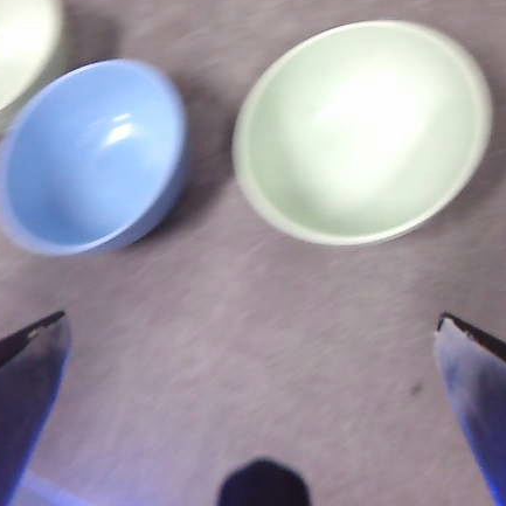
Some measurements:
Prompt: Can the hand, opened 30 cm, get around the top green bowl near (365,129)?
A) No
B) Yes
Response: B

Prompt: Let me know the depth of the top green bowl near (365,129).
A) 34.7 cm
B) 68.7 cm
C) 8.8 cm
D) 17.5 cm
Response: A

Prompt: How much is the distance from the top green bowl near (365,129) to the blue bowl near (89,166)?
A) 20.8 cm
B) 37.8 cm
C) 68.5 cm
Response: A

Prompt: What distance is the blue bowl near (89,166) from the camera at?
A) 165.7 cm
B) 64.7 cm
C) 103.5 cm
D) 40.4 cm
Response: D

